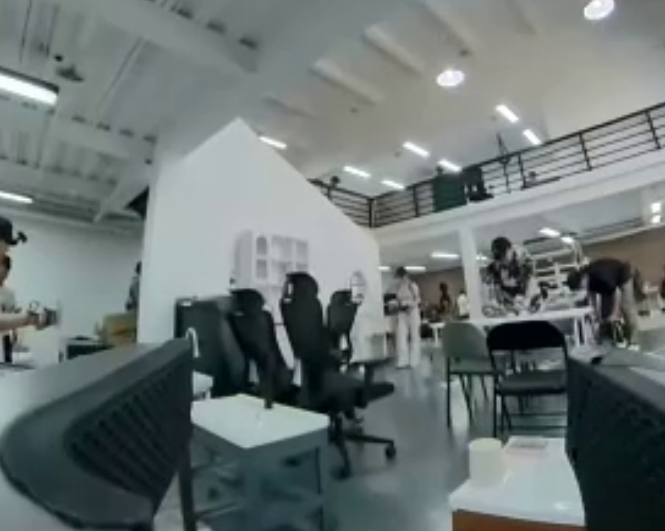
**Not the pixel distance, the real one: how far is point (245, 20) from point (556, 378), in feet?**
9.0

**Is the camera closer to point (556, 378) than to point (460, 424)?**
yes

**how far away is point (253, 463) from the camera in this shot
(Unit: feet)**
4.2

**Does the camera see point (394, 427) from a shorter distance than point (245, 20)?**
no

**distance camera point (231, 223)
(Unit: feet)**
12.8

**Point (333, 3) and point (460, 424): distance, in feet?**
9.4

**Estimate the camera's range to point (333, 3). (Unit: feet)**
5.0

